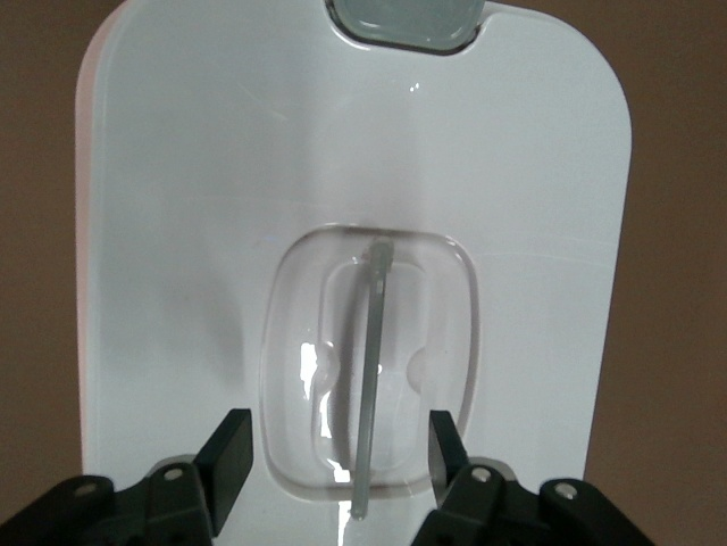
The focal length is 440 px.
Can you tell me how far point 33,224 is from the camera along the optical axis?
0.995ft

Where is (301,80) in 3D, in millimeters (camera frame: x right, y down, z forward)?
(-26, -78, 174)

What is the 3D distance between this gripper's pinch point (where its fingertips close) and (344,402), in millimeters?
37

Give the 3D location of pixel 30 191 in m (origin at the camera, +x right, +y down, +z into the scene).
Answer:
(-0.232, -0.059, 0.301)

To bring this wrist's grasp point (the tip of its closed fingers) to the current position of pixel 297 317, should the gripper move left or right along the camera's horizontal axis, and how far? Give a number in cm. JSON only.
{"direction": "left", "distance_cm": 2.0}

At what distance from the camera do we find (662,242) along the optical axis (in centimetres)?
37.1

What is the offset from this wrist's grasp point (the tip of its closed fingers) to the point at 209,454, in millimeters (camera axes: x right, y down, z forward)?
(-35, -12, -39)

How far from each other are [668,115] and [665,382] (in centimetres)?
22.9

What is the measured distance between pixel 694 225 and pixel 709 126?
8.2 cm

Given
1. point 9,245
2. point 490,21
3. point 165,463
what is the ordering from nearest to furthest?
point 165,463 → point 490,21 → point 9,245

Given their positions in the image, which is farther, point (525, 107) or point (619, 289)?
point (619, 289)

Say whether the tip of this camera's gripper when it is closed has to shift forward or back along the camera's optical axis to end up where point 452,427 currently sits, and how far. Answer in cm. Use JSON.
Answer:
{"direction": "back", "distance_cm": 2.2}

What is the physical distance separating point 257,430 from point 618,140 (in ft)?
0.69

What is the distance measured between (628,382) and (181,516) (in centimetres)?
39.7

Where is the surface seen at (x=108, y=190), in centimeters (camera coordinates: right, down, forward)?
(-10.2, -3.4, 17.2)

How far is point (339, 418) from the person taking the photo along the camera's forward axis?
0.661 ft

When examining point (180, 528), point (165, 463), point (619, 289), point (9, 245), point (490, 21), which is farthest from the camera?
point (619, 289)

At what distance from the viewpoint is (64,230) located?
306 millimetres

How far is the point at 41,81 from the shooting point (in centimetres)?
29.4

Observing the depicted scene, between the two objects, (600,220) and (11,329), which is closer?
(600,220)

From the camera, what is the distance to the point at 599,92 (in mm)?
194

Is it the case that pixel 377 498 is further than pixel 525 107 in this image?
Yes

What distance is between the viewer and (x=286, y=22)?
0.554ft

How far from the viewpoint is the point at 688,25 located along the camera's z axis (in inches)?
13.88

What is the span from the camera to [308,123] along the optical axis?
0.18 meters

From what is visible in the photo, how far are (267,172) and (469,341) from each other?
0.12m

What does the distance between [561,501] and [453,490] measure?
24 millimetres
